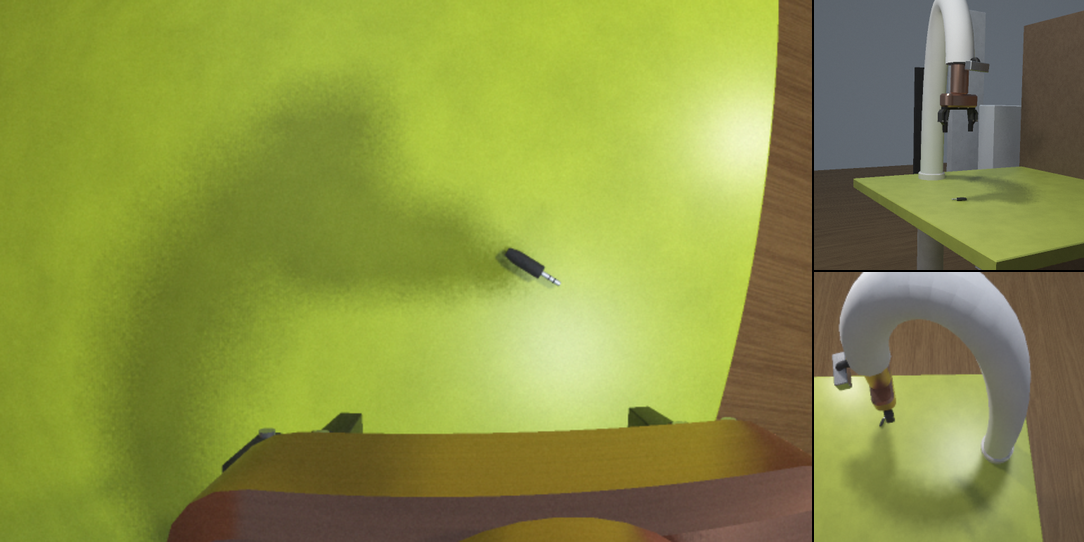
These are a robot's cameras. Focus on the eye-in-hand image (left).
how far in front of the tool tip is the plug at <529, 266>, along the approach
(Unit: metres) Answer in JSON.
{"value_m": 0.163}
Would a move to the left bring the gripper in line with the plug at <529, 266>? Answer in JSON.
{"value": false}
